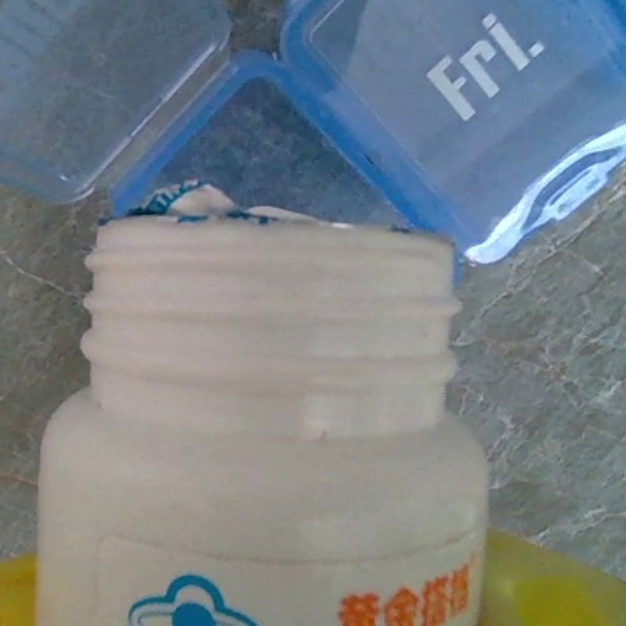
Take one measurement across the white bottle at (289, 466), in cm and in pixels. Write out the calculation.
True size ≈ 4.2 cm
Opposite edges: (43, 462), (486, 470)
Apparent size = √((486 - 43)² + (470 - 462)²) = 443 px
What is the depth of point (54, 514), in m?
0.06
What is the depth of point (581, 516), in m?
0.13
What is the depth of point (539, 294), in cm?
10.9
